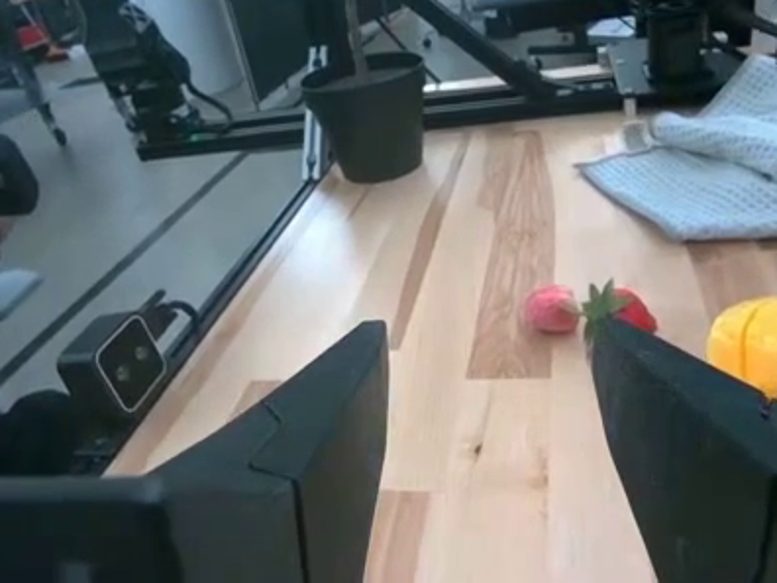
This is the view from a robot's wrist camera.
Operator: Would the centre of the photo get closer to the lemon if the lemon were nudged slightly rightward?
Robot: no
Operator: Which way should I push the red strawberry at pixel (611, 301) to get it closer to the lemon: right or left, from the camera's view?
Robot: right
